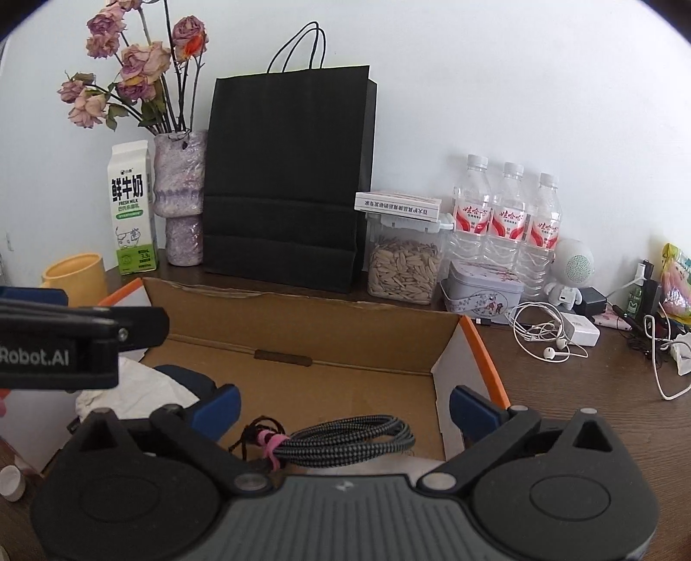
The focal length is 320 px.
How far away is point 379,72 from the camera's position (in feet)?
1.352

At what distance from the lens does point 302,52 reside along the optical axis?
40.6 centimetres

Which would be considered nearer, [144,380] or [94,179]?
[144,380]

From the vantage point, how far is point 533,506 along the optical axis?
0.143ft

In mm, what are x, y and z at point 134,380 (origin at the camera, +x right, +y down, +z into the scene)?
(-149, 48, 186)

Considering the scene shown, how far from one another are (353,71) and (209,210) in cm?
30.2

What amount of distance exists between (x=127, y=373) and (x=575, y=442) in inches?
10.16

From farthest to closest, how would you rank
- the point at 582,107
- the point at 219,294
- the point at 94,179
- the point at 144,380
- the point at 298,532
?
the point at 94,179 > the point at 582,107 > the point at 219,294 > the point at 144,380 > the point at 298,532

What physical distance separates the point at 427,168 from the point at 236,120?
310 millimetres

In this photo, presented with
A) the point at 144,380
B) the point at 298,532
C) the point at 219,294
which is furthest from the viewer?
the point at 219,294

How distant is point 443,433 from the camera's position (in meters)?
0.230

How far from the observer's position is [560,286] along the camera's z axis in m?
0.457

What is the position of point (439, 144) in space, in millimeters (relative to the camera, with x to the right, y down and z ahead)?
(149, -269, 450)

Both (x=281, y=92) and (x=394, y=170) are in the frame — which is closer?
(x=281, y=92)

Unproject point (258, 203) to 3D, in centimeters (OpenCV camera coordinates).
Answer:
(-13.0, -15.9, 44.1)

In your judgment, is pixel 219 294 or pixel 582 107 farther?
pixel 582 107

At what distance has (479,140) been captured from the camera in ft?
1.416

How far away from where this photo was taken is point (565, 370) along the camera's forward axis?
1.054 ft

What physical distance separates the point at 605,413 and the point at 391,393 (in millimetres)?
246

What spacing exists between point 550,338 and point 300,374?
1.104 ft

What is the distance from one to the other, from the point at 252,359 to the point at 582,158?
23.39 inches

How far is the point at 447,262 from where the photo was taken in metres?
0.460

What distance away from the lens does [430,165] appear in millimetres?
469
